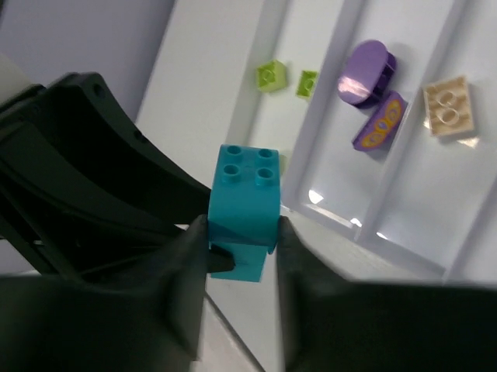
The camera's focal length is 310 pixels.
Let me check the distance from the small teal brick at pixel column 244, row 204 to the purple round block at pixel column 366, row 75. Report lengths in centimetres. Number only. 22.7
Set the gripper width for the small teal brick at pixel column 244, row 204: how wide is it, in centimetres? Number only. 3.1
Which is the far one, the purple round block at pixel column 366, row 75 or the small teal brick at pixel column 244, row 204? purple round block
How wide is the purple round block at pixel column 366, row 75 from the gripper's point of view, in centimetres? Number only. 4.7
